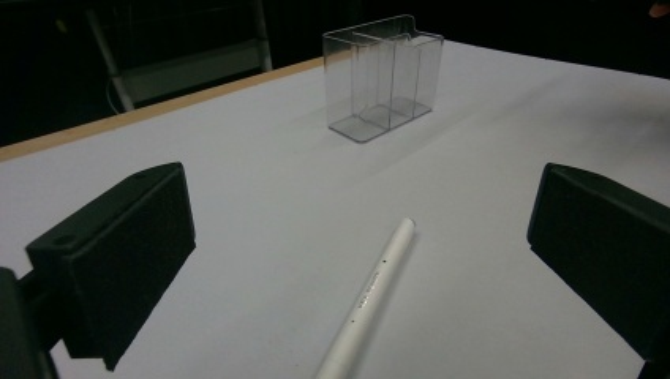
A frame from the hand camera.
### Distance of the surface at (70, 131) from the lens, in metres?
0.455 metres.

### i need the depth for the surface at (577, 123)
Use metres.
Estimated at 0.388 metres.

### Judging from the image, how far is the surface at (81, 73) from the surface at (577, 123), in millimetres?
Roughly 1750 millimetres.

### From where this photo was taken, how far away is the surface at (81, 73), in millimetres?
Maybe 1431 millimetres.

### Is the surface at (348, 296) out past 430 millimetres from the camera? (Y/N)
N

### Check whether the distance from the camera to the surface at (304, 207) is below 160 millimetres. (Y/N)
N

